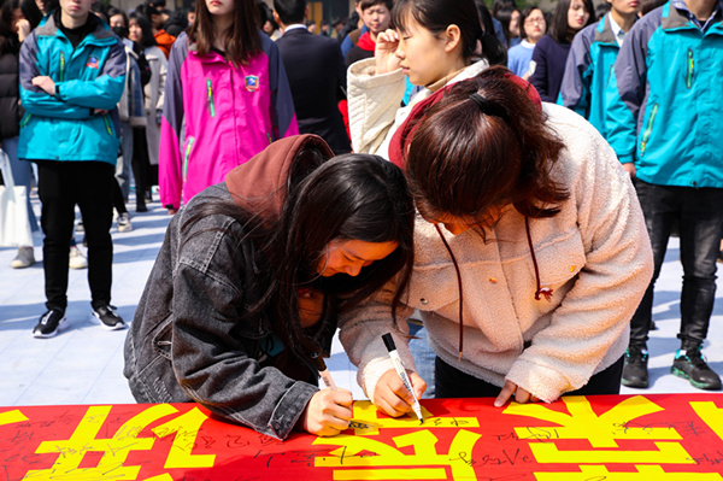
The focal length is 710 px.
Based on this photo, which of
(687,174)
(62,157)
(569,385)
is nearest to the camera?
(569,385)

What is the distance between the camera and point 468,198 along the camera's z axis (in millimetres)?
1152

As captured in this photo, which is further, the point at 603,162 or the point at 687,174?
the point at 687,174

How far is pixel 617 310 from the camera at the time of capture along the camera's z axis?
1.43 metres

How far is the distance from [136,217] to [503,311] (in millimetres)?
5605

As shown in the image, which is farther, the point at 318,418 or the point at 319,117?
the point at 319,117

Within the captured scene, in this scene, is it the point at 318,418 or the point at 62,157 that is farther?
the point at 62,157

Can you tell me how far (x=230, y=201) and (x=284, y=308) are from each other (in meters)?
0.22

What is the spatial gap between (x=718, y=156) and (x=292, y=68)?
1.96m

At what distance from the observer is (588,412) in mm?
1406

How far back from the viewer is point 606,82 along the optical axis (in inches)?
126

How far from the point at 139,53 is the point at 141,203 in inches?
61.4

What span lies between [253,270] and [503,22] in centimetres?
579

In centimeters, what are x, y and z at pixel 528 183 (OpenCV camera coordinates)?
(29, -10, 124)

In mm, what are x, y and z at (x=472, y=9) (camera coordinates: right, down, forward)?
(308, -639, 1966)

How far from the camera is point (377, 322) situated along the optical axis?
1.48 metres

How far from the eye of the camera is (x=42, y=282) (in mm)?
4355

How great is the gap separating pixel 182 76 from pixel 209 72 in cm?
14

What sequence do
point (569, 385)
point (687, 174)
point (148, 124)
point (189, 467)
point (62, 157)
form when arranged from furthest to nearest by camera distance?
1. point (148, 124)
2. point (62, 157)
3. point (687, 174)
4. point (569, 385)
5. point (189, 467)

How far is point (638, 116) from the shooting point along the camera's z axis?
2912mm

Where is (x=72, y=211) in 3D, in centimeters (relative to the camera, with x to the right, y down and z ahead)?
(-138, -14, 340)

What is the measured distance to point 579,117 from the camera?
1402mm

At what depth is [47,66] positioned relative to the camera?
3371 millimetres
